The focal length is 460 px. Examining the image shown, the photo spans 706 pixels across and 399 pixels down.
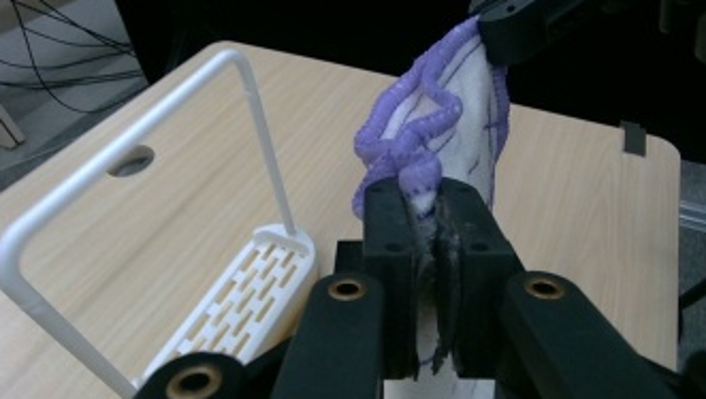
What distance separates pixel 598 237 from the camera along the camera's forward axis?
382mm

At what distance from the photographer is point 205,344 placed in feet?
1.090

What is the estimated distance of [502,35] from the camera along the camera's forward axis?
5.95 inches

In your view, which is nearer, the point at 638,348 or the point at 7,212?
the point at 638,348

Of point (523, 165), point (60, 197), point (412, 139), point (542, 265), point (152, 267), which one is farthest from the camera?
point (523, 165)

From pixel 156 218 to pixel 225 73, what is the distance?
0.809 ft

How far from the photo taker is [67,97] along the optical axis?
1753 millimetres

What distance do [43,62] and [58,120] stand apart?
1.495 feet

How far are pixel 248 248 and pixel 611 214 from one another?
314 mm

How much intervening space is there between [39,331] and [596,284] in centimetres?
42.6

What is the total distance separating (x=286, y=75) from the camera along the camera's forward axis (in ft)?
1.937

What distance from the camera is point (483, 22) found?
0.153 meters

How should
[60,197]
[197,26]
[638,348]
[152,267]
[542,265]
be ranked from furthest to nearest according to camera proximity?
1. [197,26]
2. [152,267]
3. [542,265]
4. [638,348]
5. [60,197]

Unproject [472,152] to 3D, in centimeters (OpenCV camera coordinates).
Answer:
(3.4, -1.3, 12.9)

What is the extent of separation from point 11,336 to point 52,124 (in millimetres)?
1543

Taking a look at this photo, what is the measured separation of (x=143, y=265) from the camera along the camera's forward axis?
400 mm

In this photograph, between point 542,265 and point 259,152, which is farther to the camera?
point 259,152

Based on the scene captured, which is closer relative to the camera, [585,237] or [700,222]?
[585,237]

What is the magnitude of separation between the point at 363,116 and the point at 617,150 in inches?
10.56

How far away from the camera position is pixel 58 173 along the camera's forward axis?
0.488 m

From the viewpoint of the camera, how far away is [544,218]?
40.1 centimetres

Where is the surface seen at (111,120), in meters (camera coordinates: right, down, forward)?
(-0.278, -0.092, 0.548)

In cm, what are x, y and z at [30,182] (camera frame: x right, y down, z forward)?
(-32.4, -1.8, 48.3)
